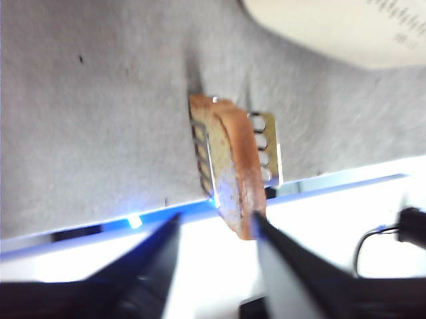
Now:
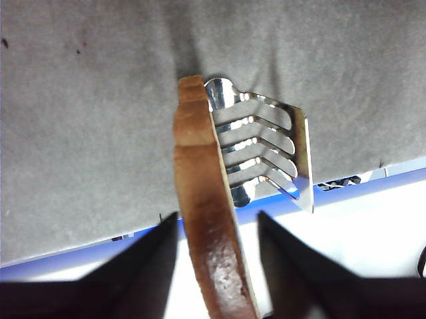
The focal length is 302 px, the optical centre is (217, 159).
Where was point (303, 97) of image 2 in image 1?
hidden
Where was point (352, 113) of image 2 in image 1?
[297, 133]
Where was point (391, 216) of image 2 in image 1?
[329, 218]
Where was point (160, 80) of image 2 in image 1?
[177, 95]
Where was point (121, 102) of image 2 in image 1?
[149, 107]
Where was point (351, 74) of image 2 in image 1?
[295, 105]
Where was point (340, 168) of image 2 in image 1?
[292, 173]
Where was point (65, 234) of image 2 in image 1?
[91, 210]
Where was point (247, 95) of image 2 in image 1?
hidden
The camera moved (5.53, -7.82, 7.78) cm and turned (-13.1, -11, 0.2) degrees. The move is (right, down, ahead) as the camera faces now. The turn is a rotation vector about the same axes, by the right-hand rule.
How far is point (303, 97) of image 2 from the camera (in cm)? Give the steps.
In image 1: hidden, so can't triangulate
Depth by eye ≈ 24.6 cm
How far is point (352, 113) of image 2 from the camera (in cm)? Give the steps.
In image 1: (297, 133)
Lens distortion: small
Without the rotation = (297, 133) rotated by (13.1, 11, -0.2) degrees = (369, 55)
Parallax in y = 55 - 113 = -58 px
Pixels from centre = 55 - 159 = -104 px
Depth = (focal length · move down - pixels from centre · move ahead) / parallax = (302 · (-7.82) - (-104) · 7.78) / (-58) = (-2361.64 - (-809.12)) / (-58) = -1552.52 / (-58) = 26.8 cm
